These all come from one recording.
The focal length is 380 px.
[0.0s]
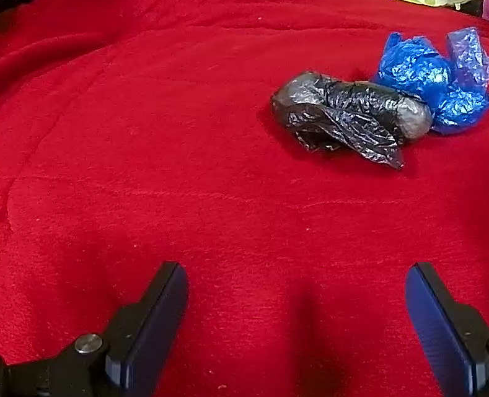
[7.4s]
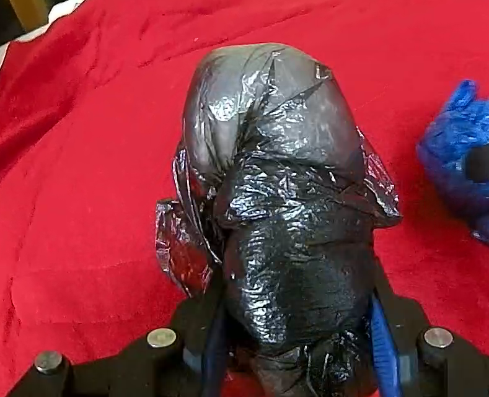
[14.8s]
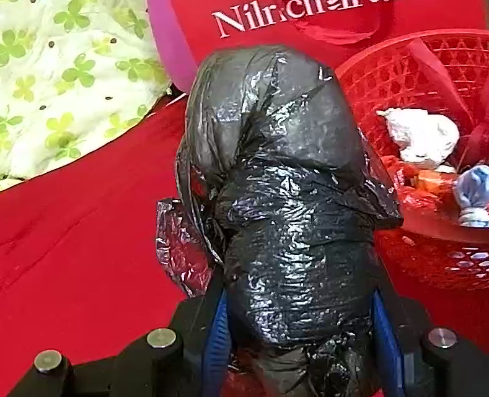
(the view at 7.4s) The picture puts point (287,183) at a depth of 9.9 centimetres.
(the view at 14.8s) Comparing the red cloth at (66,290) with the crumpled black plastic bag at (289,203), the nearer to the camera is the crumpled black plastic bag.
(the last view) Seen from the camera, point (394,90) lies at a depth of 34.0 centimetres.
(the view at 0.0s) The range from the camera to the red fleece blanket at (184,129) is 29.9 centimetres.
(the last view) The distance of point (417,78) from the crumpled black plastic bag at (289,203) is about 30.1 centimetres.
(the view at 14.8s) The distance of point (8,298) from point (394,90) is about 65.5 centimetres.
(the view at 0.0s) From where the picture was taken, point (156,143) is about 28.6 centimetres away.
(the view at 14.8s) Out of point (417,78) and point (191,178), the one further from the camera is point (417,78).
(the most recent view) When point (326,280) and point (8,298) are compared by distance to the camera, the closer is point (326,280).
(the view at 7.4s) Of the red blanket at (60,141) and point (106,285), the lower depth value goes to point (106,285).
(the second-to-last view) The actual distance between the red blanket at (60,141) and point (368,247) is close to 42.1 centimetres.
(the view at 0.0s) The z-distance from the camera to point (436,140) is 27.8 centimetres.
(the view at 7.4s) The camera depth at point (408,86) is 30.4 centimetres.
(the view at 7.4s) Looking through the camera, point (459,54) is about 31.1 centimetres away.
